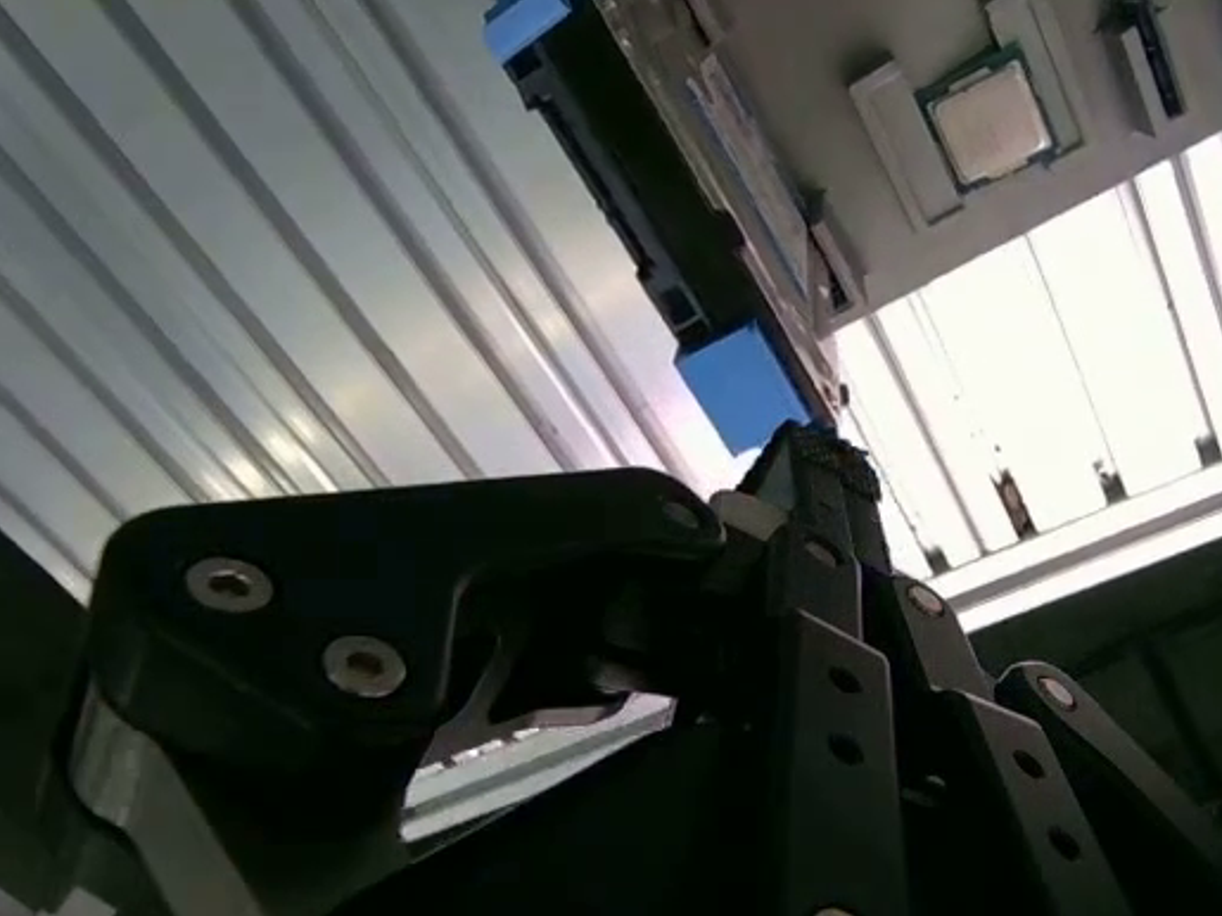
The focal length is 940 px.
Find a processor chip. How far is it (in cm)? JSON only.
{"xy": [985, 119], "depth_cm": 30.5}
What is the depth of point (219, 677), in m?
0.07
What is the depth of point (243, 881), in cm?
6.8
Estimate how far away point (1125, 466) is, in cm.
38.8
